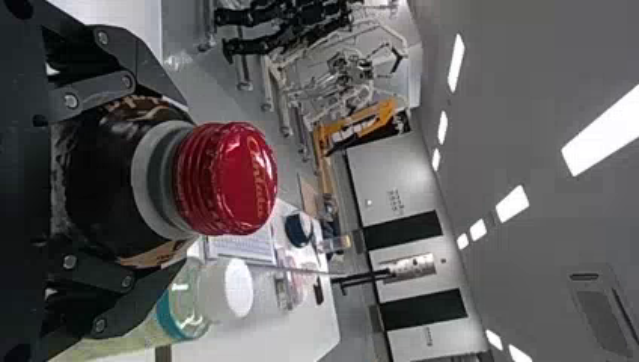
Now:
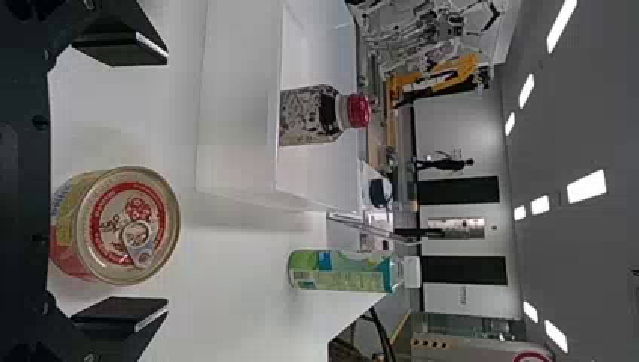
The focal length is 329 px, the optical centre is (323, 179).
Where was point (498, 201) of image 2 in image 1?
[441, 234]
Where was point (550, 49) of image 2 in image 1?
[453, 88]
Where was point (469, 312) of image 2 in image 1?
[438, 354]
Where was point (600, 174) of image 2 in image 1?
[520, 189]
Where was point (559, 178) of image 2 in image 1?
[488, 200]
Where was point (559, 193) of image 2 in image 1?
[492, 215]
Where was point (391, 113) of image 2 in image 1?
[323, 162]
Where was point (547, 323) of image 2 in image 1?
[511, 347]
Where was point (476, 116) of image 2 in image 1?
[405, 157]
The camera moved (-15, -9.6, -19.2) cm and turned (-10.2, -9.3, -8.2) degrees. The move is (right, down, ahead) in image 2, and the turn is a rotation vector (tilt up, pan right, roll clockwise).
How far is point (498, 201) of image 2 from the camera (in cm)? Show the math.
Same point in image 1: (441, 234)
Lens distortion: small
With the camera's turn undone = (441, 234) rotated by (10.2, 9.3, 8.2) degrees = (497, 198)
Shift in y = 198 - 201 = -3 px, too small to triangulate
Depth by eye ≈ 788.7 cm
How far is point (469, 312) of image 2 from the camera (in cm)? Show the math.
Same point in image 1: (438, 354)
Lens distortion: small
With the camera's turn undone = (438, 354) rotated by (10.2, 9.3, 8.2) degrees = (467, 311)
Shift in x = 467 - 469 = -2 px, too small to triangulate
Depth by eye ≈ 767.0 cm
